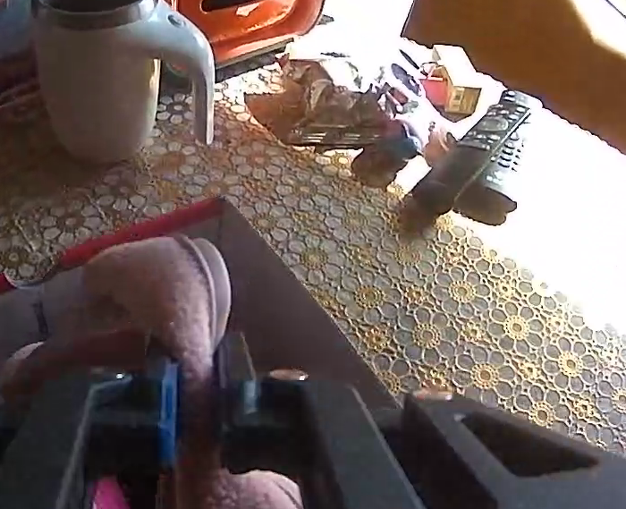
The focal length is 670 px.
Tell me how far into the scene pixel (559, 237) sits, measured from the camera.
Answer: approx. 49.0 centimeters
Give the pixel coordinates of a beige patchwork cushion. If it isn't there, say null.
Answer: null
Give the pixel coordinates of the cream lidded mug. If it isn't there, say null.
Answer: (103, 58)
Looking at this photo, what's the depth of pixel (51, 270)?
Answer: approx. 27.9 centimeters
